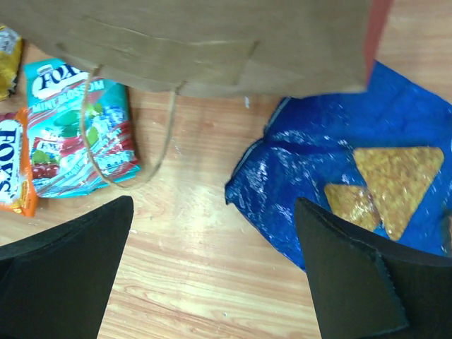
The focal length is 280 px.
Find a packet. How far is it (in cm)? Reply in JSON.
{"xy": [18, 194], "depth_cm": 31.4}
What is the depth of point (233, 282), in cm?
26.6
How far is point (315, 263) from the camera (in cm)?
11.7
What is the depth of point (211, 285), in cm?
27.2
